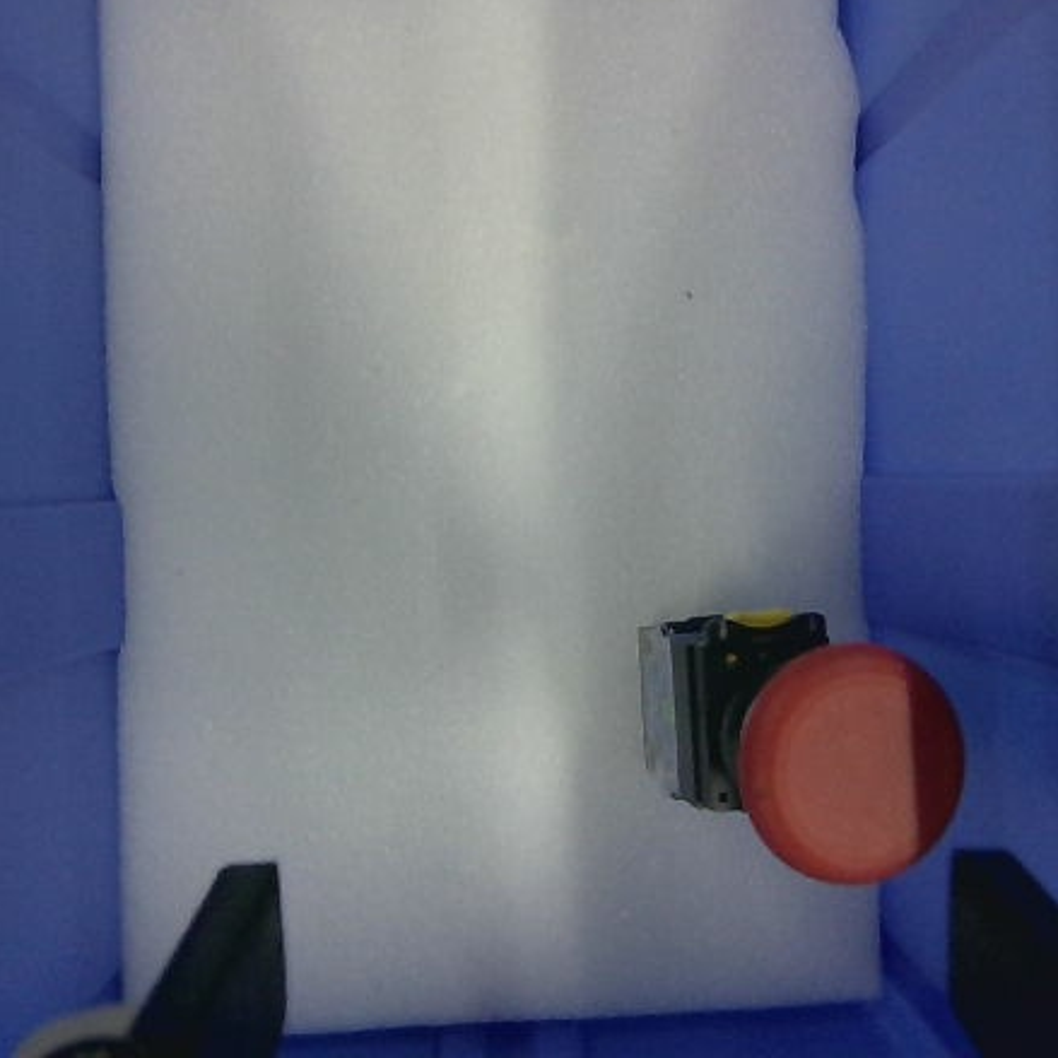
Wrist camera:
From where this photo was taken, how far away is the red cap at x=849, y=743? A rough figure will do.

Maybe 0.18 meters.

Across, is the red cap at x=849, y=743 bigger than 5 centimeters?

No

